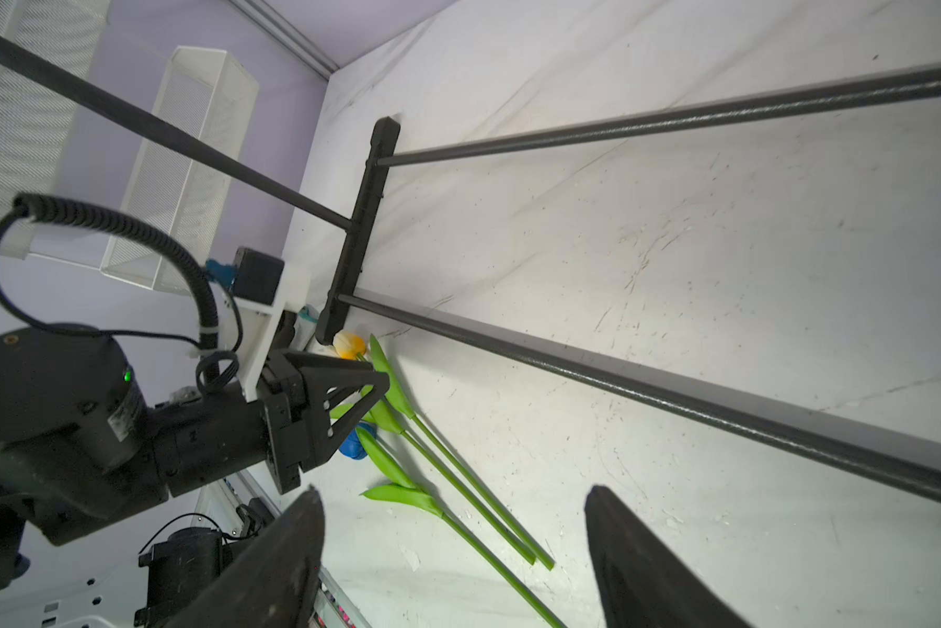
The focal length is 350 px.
tool tip to the tulip stem located at 511,537 = 229 millimeters
